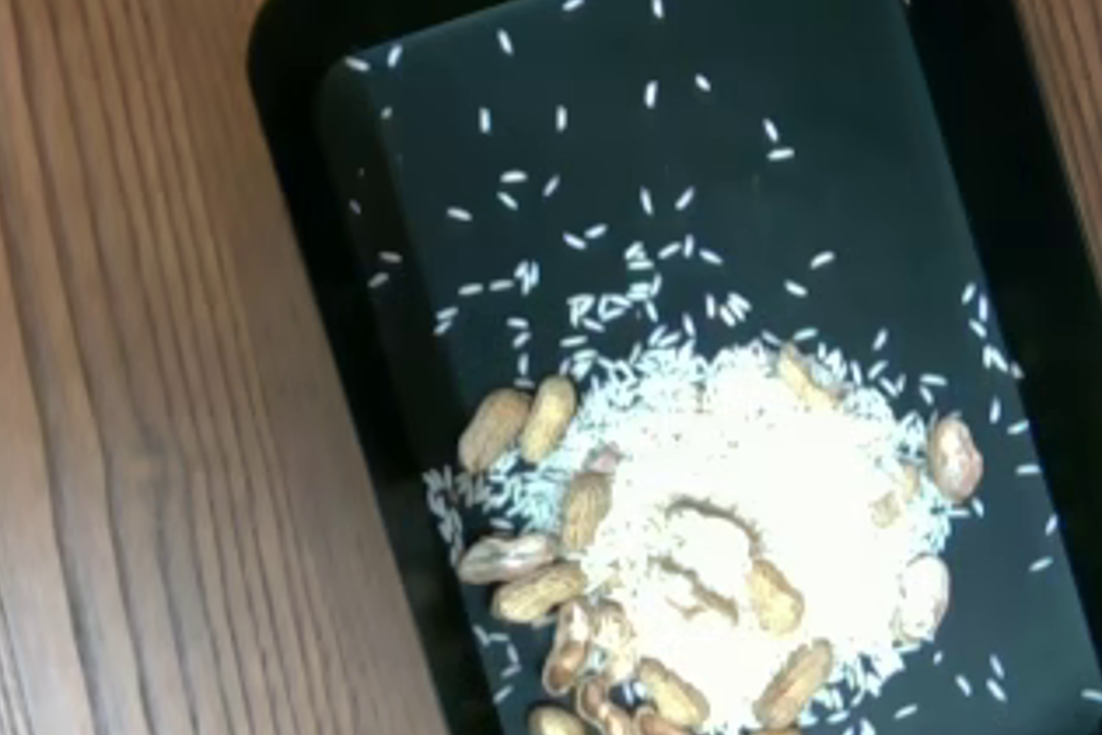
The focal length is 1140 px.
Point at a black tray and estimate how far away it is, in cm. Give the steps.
Location: (844, 19)
Opposite edges: (380, 498), (1094, 284)
Span in the image = sqrt((1094 - 380)^2 + (498 - 284)^2) = 745 px
Actual span ≈ 19.4 cm
Depth = focal length * actual span / span in the image = 1140 * 19.4 / 745 = 29.7 cm
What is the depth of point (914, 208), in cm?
31.7
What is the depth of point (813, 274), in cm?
31.9
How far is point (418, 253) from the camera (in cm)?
32.6
